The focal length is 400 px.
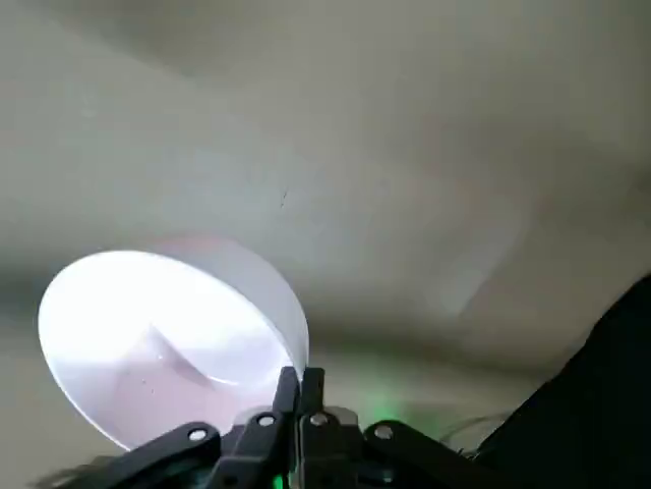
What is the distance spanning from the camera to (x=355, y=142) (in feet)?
1.25

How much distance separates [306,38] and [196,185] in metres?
0.16

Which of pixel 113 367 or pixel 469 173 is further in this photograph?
pixel 469 173

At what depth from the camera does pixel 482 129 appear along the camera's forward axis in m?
0.41

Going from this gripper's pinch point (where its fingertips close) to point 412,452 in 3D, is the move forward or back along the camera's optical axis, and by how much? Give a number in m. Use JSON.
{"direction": "back", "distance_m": 0.063}

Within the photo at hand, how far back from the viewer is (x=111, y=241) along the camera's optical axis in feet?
1.24

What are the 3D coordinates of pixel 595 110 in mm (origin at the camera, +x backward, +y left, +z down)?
(-429, -295, -149)

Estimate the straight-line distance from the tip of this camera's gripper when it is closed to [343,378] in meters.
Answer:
0.47

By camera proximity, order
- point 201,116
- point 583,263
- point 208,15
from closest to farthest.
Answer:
point 208,15 < point 201,116 < point 583,263

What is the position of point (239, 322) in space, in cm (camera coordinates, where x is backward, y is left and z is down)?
(-20.3, 4.5, 3.9)

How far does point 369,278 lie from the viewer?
0.49 metres

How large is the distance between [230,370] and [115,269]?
85mm

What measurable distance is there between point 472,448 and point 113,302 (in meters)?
0.90

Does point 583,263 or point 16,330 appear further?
point 583,263

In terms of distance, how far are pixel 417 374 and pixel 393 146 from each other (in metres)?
0.40

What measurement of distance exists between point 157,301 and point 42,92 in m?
0.22

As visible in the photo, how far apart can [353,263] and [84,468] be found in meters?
0.50

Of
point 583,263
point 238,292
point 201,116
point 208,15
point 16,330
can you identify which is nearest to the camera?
point 238,292

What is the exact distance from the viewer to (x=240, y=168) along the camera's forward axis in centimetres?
36.9

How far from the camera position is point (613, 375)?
66.9cm

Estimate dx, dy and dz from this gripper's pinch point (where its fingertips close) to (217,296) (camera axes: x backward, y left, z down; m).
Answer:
(-0.042, 0.046, -0.029)

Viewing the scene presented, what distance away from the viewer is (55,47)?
11.12 inches

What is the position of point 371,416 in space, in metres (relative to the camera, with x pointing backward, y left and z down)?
(-0.680, -0.078, 0.294)

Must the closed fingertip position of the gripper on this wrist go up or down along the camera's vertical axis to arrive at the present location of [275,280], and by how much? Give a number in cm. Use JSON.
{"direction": "up", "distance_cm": 4.0}

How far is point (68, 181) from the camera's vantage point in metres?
0.34

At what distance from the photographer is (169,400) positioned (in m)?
0.20

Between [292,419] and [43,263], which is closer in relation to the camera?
[292,419]
